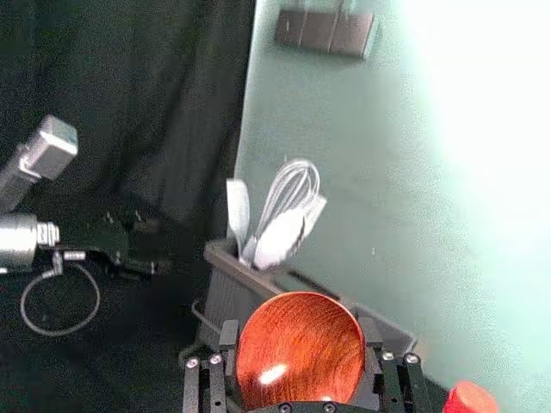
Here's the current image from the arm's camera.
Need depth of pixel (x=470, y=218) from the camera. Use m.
Roughly 0.71 m.

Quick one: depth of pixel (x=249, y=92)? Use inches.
Roughly 39 in.

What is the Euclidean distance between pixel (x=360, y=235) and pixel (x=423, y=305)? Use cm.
Roughly 22 cm.

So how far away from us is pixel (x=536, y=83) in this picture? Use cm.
Roughly 61 cm.

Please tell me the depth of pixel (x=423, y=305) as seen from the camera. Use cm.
Roughly 80 cm.

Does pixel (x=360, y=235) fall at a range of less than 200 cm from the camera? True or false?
True.

